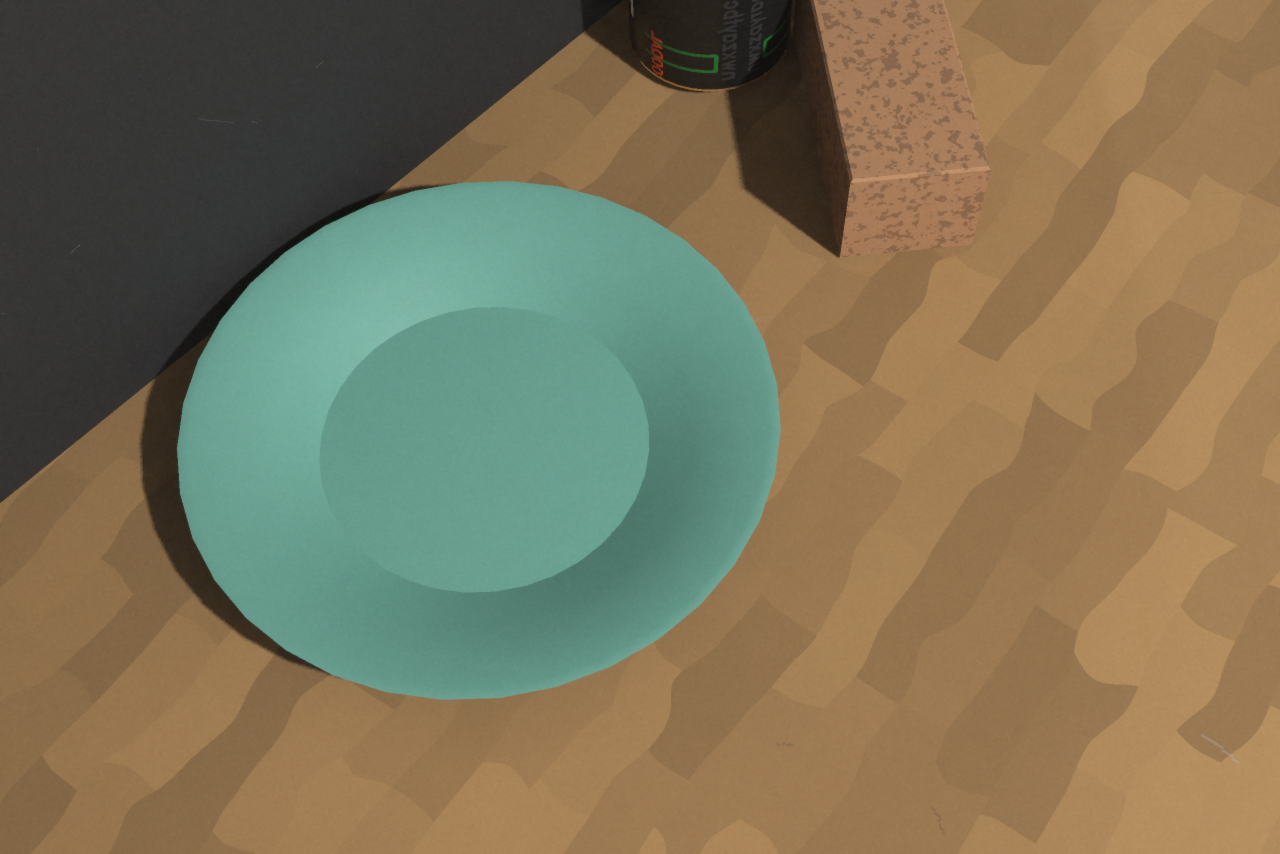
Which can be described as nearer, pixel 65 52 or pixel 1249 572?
pixel 65 52

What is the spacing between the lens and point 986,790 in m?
0.417

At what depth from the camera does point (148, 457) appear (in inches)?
18.58

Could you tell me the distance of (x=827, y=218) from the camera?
511mm

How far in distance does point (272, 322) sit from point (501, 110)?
112 millimetres

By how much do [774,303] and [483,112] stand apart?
119 mm

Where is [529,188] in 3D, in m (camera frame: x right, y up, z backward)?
(-0.033, 0.072, -0.496)

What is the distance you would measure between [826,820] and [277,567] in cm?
15.8

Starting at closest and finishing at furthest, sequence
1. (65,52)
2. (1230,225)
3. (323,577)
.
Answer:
(65,52)
(323,577)
(1230,225)

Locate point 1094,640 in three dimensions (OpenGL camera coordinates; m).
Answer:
(0.120, -0.057, -0.437)

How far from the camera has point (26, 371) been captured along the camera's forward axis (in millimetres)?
441

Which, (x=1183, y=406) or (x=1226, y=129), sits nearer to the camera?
(x=1183, y=406)

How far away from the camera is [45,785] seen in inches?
16.64

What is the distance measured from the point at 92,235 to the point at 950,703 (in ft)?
0.835

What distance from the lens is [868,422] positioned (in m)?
0.473

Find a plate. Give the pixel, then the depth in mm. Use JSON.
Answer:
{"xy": [478, 440], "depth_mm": 468}

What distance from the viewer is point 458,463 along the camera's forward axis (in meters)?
0.464

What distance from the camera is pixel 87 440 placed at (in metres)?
0.475
